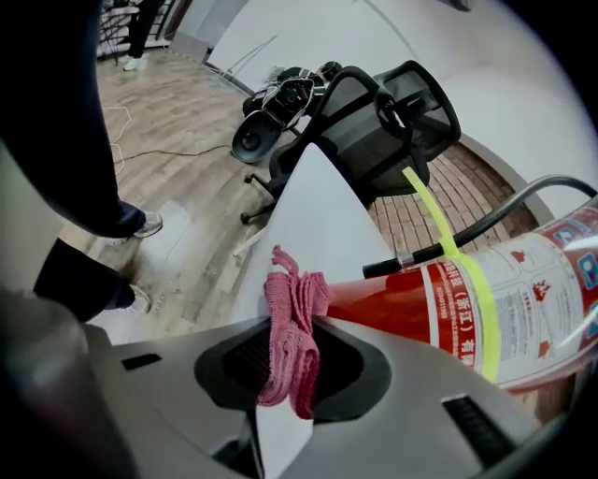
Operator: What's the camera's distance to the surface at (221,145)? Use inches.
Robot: 38.1 inches
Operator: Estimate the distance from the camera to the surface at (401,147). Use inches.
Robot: 13.4 inches
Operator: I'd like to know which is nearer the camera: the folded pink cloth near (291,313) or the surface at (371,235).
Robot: The folded pink cloth near (291,313)
